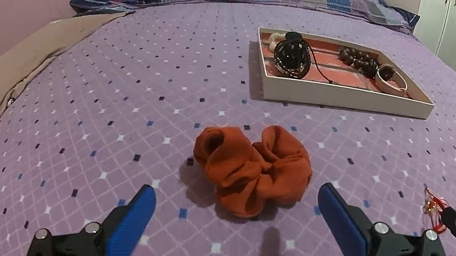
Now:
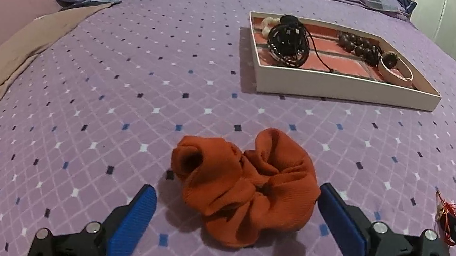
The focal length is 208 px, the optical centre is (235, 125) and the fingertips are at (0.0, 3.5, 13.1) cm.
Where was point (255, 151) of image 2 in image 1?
[262, 142]
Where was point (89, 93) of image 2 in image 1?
[113, 94]
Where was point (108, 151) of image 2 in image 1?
[134, 142]
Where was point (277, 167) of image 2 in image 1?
[278, 155]
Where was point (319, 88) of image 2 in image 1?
[318, 97]
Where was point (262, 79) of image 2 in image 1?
[268, 88]
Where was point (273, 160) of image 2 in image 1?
[276, 150]
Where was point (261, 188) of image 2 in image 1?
[265, 171]
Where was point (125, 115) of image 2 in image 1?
[149, 114]
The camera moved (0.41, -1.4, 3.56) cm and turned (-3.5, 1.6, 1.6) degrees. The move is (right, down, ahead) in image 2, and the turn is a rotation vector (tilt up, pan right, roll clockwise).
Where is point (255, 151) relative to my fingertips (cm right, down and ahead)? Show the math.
Same point in image 1: (262, 142)
Lens distortion: small
Corrected for the turn = (262, 142) rotated by (3.5, -1.6, -1.6) degrees = (256, 129)
Disparity in y = 129 - 151 = -22 px
Pixels from centre = 129 - 125 = 4 px
Depth = (focal length · move down - pixels from centre · move ahead) / disparity = (208 · (-1.4) - 4 · 3.56) / (-22) = (-291.2 - 14.24) / (-22) = -305.44 / (-22) = 13.9 cm
Right of the camera = (x - centre x) · depth / focal length = (255 - 235) · 13.9 / 208 = 1.3 cm
Down from the camera = (y - centre y) · depth / focal length = (151 - 125) · 13.9 / 208 = 1.7 cm
From the fingertips = (right, down, depth) - fingertips = (1.3, 1.7, 13.9) - (0.0, 3.5, 13.1) = (1.3, -1.8, 0.8) cm
Between the fingers? maybe
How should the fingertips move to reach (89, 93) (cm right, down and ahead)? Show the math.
Same point in image 1: (113, 94)
Lens distortion: too large to triangulate
Estimated depth ≈ 22.2 cm
Right of the camera ≈ -19.2 cm
Down from the camera ≈ -4.2 cm
From the fingertips = (right, down, depth) - fingertips = (-19.2, -4.2, 22.2) - (0.0, 3.5, 13.1) = (-19.2, -7.7, 9.1) cm
Between the fingers? no
